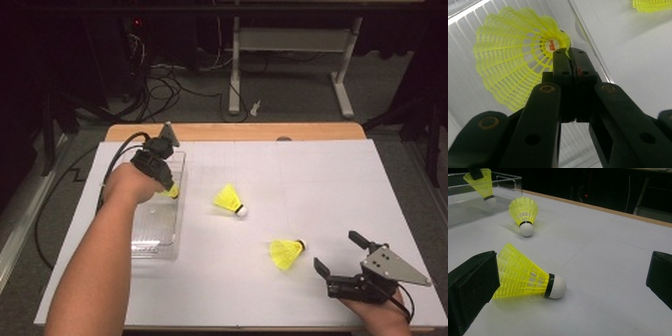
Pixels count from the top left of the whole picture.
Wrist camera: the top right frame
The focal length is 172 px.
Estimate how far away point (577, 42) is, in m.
0.184
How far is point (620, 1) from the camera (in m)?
0.183
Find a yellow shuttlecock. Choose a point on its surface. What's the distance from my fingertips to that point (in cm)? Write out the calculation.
Where the fingertips would meet: at (566, 65), depth ≈ 10.8 cm
Yellow shuttlecock: at (510, 61), depth ≈ 16.5 cm
Forward = object depth - fingertip depth = 16.5 - 10.8 = 5.7 cm
Right of the fingertips ≈ -5.2 cm
Down from the fingertips ≈ -0.7 cm
Straight-line distance = √(forward² + right² + down²) = √(5.7² + (-5.2)² + (-0.7)²) = 7.7 cm
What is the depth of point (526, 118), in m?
0.062
